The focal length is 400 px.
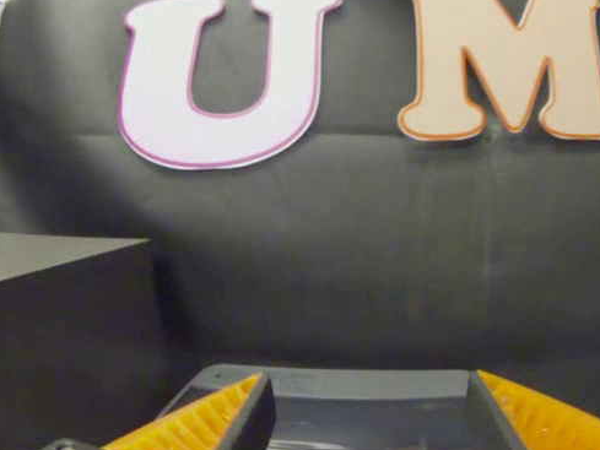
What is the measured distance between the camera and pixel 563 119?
1.018 ft

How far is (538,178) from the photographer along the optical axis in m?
0.323

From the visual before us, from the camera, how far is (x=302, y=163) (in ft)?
1.192

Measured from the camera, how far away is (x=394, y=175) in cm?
34.9
